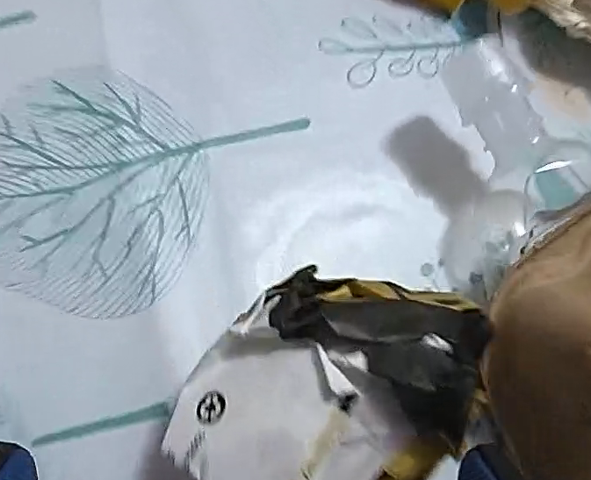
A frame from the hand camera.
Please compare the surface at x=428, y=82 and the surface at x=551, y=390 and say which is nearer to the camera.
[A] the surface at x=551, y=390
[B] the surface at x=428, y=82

A

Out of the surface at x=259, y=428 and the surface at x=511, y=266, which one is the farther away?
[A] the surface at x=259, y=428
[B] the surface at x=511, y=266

B

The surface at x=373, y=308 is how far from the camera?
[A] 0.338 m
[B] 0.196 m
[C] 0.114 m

C

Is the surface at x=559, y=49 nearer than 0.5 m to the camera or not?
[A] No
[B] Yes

B

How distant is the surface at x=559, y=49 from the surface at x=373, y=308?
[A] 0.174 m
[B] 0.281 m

A

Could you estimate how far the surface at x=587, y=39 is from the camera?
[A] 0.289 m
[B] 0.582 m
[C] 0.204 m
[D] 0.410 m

C

